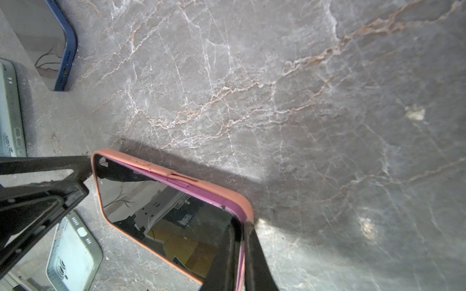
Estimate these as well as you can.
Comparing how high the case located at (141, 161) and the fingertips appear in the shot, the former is higher.
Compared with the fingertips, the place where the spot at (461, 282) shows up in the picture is lower.
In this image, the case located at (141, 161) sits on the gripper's left.
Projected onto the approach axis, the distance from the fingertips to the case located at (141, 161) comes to 1.9 in.
